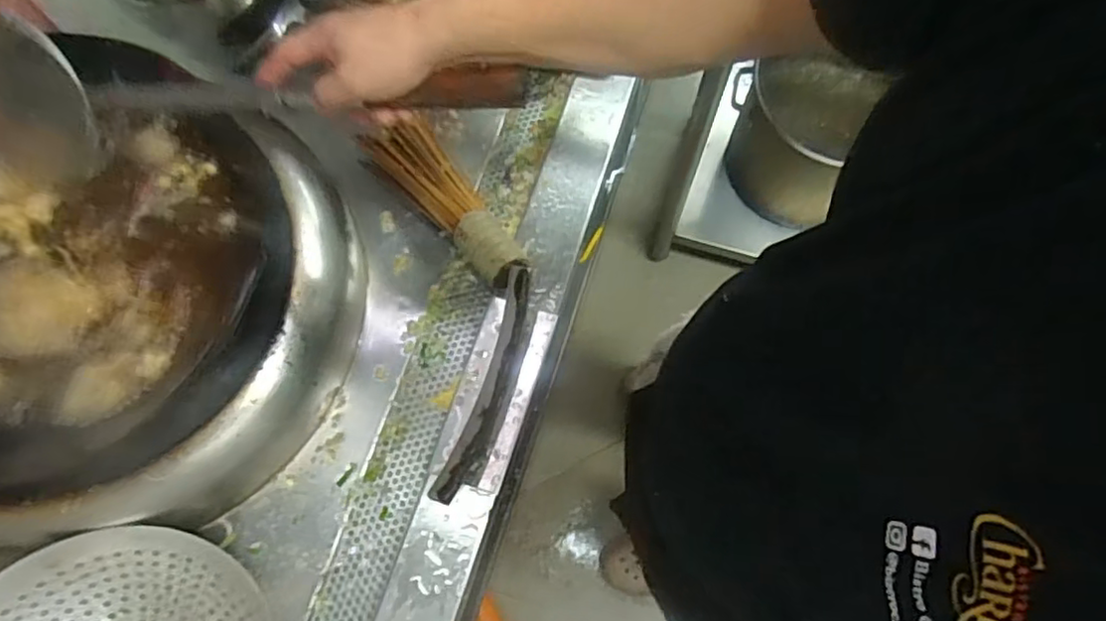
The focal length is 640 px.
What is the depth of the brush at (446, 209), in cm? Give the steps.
Edge pixels: (384, 129), (501, 279)
Physical span across the line of sight: about 22.4 cm
Span in the image = sqrt((501 - 384)^2 + (279 - 129)^2) = 190 px
Distance = focal length * physical span / span in the image = 640 * 22.4 / 190 = 75.5 cm
